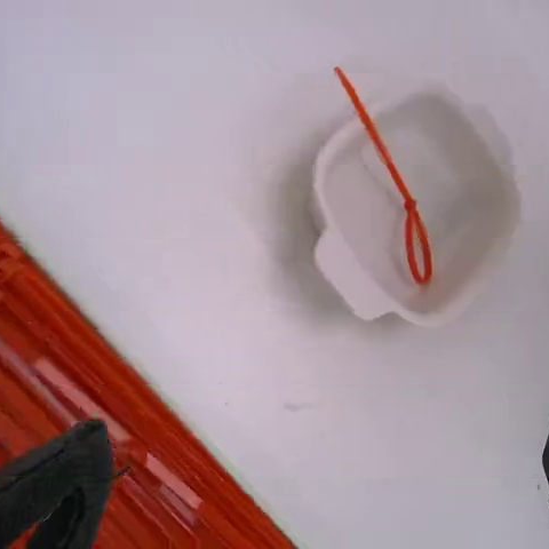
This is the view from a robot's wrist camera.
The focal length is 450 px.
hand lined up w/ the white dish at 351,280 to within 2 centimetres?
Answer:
No.
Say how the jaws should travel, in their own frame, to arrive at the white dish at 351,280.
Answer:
1.3 centimetres right, then 4.3 centimetres down, then 16.3 centimetres forward.
